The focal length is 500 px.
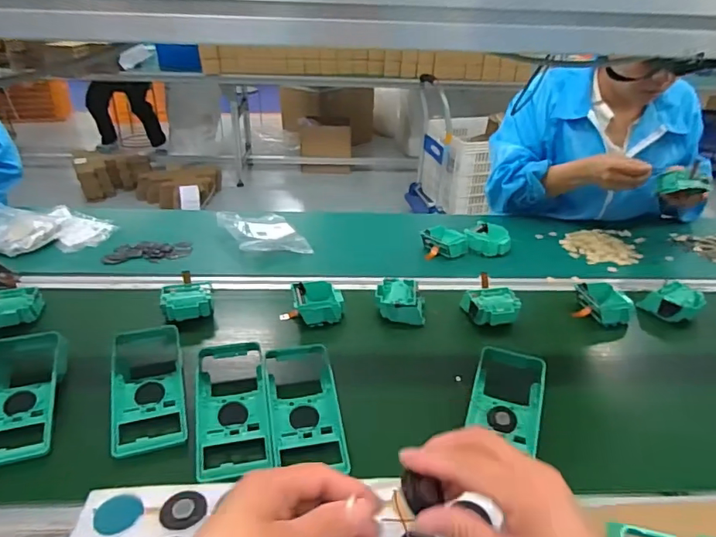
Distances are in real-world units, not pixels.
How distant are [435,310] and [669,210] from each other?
31.77 inches

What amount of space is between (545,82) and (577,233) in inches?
14.12

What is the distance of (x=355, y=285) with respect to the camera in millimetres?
892

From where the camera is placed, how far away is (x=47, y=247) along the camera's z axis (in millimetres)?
1014

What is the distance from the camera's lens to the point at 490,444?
0.968 ft

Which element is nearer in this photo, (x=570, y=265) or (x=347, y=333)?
(x=347, y=333)

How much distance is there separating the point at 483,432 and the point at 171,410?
0.44 meters

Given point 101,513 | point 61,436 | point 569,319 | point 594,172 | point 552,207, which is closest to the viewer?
point 101,513

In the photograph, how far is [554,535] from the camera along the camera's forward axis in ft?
0.85

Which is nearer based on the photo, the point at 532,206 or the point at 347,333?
the point at 347,333

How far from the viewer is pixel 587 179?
3.436 ft

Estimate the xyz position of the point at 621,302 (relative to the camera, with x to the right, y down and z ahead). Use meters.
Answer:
(0.444, 0.058, 0.844)

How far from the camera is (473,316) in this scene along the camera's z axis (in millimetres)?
818

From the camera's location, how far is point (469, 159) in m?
2.79

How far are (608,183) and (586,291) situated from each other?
296mm

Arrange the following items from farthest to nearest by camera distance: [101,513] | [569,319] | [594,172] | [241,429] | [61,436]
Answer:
[594,172], [569,319], [61,436], [241,429], [101,513]

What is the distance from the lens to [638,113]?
1.13 meters

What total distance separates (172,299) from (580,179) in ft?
2.78

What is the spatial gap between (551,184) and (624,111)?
236 mm

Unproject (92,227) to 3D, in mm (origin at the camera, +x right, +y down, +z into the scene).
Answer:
(-565, -86, 1064)

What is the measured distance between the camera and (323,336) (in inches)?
31.38

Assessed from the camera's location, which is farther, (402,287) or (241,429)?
(402,287)

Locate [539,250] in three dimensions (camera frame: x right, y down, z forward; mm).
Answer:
(393, -39, 1087)
